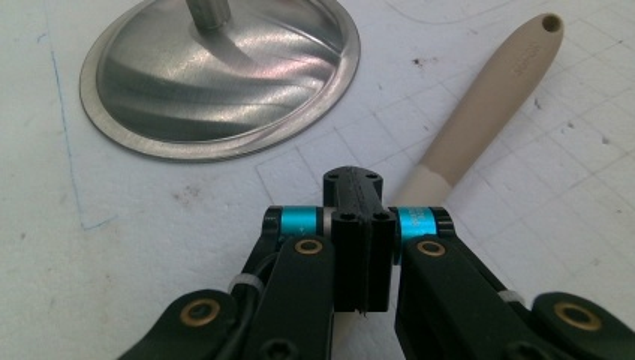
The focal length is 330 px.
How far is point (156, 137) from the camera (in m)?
0.143
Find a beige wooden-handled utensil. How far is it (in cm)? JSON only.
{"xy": [514, 69], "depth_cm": 14.5}
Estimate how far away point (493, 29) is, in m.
0.179
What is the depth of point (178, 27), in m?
0.171
